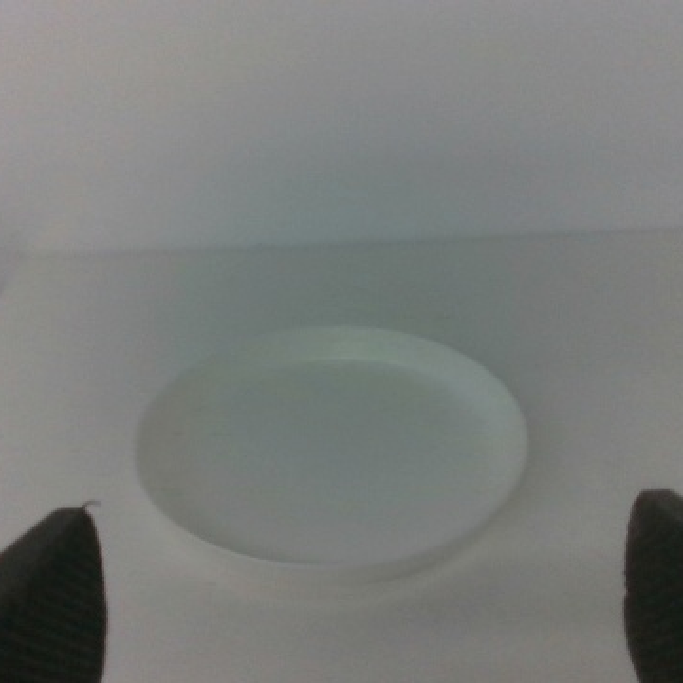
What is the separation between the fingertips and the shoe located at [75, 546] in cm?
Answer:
not in this picture
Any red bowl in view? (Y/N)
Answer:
N
